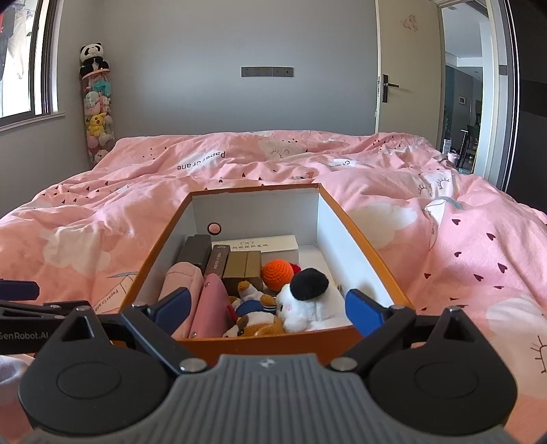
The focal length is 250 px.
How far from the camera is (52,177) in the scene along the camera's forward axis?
137.5cm

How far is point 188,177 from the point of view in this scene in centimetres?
62.3

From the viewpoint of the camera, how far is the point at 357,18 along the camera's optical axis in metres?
1.58

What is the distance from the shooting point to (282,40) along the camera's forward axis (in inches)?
67.88

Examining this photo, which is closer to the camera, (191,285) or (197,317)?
(197,317)

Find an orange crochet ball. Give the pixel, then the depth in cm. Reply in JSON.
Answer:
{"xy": [277, 275], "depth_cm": 32.9}

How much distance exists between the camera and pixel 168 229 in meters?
0.29

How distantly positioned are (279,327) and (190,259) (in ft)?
0.48

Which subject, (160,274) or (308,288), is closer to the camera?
(308,288)

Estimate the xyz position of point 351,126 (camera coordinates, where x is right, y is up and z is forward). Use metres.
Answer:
(0.735, 0.918, 2.059)

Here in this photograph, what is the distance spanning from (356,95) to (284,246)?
2075 mm

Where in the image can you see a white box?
(266, 244)

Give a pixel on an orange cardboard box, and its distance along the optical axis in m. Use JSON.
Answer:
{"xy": [157, 254], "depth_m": 0.245}

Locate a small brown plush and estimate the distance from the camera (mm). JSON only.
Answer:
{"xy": [256, 324], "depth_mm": 215}

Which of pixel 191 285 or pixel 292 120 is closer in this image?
pixel 191 285

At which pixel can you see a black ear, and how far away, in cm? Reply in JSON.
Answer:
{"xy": [309, 284], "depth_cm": 22.2}

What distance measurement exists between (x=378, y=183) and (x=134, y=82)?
221.9 cm

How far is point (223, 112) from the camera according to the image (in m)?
1.98

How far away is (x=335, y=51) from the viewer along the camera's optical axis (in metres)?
1.75

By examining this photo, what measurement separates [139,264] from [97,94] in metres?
2.10

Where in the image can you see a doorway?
(479, 85)

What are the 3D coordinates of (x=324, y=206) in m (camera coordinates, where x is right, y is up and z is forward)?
(0.087, 0.037, 0.394)

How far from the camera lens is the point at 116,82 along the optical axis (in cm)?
171.1
